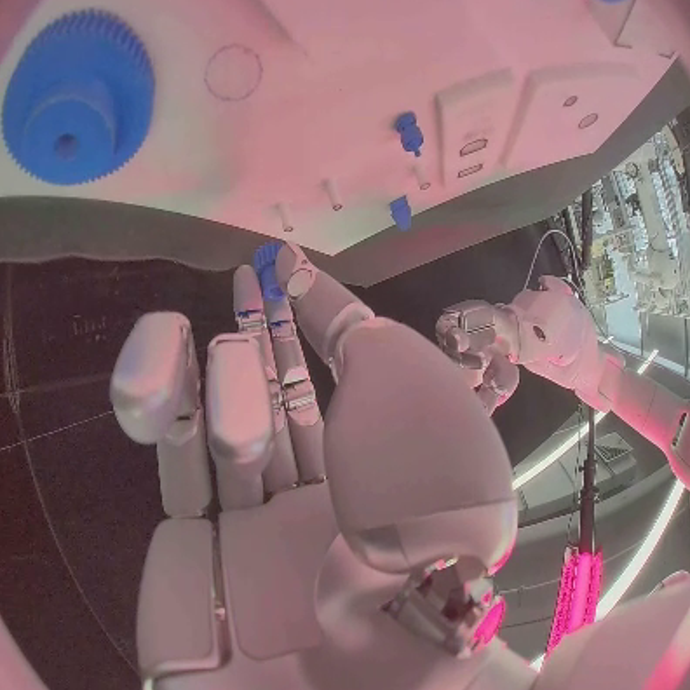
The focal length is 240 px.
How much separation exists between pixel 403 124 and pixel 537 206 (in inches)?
16.71

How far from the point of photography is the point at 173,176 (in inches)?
3.92

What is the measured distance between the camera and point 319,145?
127mm

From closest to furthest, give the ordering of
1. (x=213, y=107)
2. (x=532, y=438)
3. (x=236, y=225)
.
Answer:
(x=213, y=107) < (x=236, y=225) < (x=532, y=438)

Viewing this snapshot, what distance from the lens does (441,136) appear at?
0.442 feet

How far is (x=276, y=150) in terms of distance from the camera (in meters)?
0.119

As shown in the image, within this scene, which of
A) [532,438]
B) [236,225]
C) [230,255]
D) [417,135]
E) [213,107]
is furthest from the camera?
[532,438]

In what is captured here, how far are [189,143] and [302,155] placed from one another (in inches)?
2.78

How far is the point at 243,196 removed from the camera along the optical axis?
0.147 metres

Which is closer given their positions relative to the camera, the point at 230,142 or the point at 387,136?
the point at 230,142

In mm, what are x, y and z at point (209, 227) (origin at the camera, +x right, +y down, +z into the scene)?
(-111, -78, 165)

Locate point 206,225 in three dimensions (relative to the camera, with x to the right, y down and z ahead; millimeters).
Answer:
(-112, -78, 161)

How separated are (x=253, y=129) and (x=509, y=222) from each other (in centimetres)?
54.4

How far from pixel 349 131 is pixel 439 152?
0.087 m

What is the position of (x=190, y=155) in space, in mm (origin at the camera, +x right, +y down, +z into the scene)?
(-82, -81, 93)

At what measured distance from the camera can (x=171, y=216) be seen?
13.0 centimetres

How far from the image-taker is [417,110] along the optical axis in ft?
0.377

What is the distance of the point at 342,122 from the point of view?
114 mm

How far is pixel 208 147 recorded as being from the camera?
3.72 inches

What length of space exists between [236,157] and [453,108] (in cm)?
13.3

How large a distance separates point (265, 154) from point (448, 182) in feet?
0.574

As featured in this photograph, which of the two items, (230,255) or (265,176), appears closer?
(265,176)

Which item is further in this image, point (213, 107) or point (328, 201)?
point (328, 201)
